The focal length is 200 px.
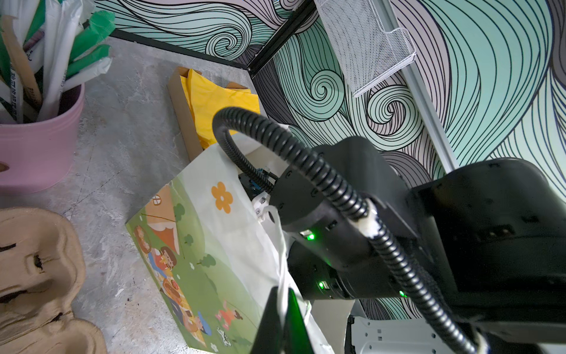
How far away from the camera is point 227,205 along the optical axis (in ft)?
0.540

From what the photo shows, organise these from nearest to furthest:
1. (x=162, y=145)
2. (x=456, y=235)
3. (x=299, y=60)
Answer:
1. (x=456, y=235)
2. (x=162, y=145)
3. (x=299, y=60)

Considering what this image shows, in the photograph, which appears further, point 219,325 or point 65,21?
point 219,325

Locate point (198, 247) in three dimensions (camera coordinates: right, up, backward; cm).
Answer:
(-8.3, -6.3, -20.7)

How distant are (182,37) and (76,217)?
47.4cm

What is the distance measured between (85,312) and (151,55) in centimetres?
46.3

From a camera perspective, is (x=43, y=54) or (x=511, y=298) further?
(x=43, y=54)

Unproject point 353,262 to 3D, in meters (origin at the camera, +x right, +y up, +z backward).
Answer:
(0.046, -0.047, -0.123)

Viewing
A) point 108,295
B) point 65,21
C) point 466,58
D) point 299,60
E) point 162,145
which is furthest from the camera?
point 299,60

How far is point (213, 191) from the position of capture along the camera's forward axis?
168mm

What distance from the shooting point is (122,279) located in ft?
0.937

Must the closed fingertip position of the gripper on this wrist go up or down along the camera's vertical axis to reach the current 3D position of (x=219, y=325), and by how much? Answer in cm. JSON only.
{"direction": "down", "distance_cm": 11.0}

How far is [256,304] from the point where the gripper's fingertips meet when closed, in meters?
0.107

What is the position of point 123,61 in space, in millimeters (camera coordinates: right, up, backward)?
(-308, 224, -393)

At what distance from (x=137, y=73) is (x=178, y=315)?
433 millimetres

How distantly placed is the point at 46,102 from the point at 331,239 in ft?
0.933

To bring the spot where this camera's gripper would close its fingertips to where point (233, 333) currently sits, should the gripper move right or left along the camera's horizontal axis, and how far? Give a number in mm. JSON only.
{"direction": "left", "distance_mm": 51}

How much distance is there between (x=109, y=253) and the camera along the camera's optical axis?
285mm

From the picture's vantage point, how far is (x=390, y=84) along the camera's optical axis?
1.807ft

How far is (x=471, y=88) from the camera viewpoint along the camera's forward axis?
0.469m

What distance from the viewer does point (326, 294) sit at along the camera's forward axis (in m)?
0.169

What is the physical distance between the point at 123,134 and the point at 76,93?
16.8cm

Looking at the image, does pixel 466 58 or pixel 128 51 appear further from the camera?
pixel 466 58

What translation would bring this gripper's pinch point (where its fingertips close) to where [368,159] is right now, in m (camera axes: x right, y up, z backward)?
(0.046, 0.062, -0.006)

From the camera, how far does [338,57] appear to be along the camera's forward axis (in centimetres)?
52.0

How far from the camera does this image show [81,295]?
9.91 inches

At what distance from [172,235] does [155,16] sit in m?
0.484
